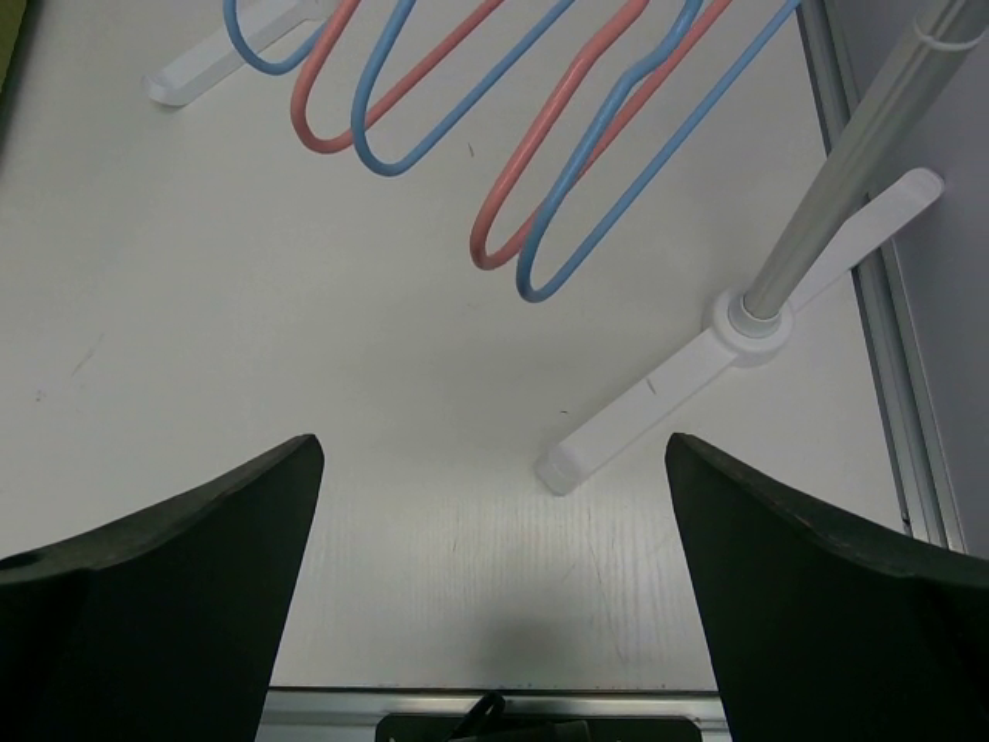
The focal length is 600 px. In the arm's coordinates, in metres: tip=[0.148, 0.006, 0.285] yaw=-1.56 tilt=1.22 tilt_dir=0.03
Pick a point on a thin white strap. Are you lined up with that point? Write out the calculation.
Thin white strap: at (929, 39)
Where the gripper would land, going straight down: (521, 539)
Offset right in the image ≈ 0.152 m
Offset up in the image ≈ 0.148 m
Image right, in the arm's axes = (cos(yaw), sin(yaw)) = (cos(-1.56), sin(-1.56)) = (0.011, -1.000)
Image up, in the arm's axes = (-sin(yaw), cos(yaw)) = (1.000, 0.011)
Move = offset right * image right + offset up * image up = 0.152 * (0.011, -1.000) + 0.148 * (1.000, 0.011) = (0.150, -0.150) m
New position = tip + move = (0.148, 0.006) + (0.150, -0.150) = (0.298, -0.144) m
Length of the move = sqrt(0.150^2 + (-0.150)^2) = 0.212 m
Lined up (within 0.02 m)? 0.212 >= 0.02, so no
